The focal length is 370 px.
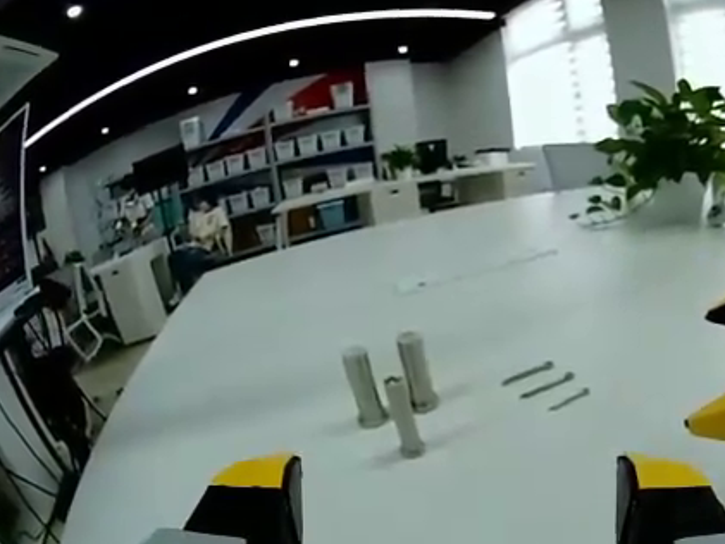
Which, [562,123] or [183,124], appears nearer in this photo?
[562,123]

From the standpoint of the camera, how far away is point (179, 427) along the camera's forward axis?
325mm

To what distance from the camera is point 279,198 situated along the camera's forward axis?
4.967 metres

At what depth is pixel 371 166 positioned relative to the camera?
508.2cm

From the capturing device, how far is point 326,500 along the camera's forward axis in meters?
0.211

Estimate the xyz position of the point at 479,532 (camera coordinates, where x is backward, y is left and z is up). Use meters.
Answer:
(-0.159, -0.058, -0.147)

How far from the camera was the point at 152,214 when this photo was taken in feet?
11.553

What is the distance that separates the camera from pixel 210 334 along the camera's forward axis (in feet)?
1.828

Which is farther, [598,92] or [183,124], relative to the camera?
[183,124]

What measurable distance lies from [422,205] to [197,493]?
3.914 meters

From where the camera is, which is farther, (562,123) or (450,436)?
(562,123)

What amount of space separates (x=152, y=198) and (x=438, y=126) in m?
4.197

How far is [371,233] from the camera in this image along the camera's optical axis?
1.037m

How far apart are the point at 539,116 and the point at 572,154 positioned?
105.86 inches

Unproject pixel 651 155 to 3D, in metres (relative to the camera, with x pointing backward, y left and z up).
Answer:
(-0.604, -0.630, 0.287)

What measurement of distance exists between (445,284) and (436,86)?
564.1 cm

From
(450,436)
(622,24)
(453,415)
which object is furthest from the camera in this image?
(622,24)

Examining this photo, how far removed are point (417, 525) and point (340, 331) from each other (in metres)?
0.300

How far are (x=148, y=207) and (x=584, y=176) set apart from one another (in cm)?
429.3

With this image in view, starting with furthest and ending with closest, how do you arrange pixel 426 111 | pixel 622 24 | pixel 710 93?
pixel 426 111
pixel 622 24
pixel 710 93

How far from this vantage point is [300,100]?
5054 millimetres

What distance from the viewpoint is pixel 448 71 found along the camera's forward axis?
5191mm

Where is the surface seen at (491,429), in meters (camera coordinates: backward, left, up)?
(-0.237, -0.091, -0.116)
